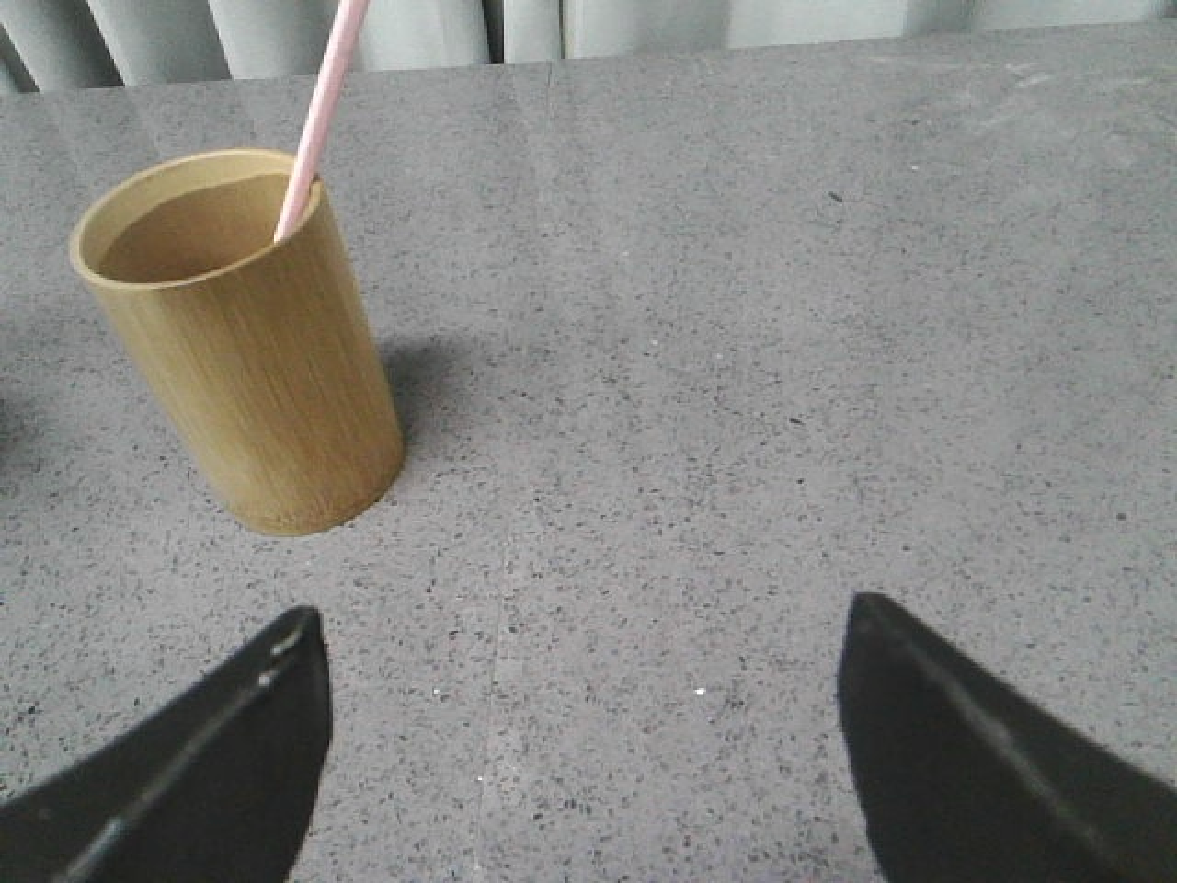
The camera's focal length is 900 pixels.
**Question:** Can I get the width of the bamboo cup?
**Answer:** 7.6 cm

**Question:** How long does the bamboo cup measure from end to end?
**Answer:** 14.4 cm

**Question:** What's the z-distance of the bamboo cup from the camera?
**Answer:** 28.5 cm

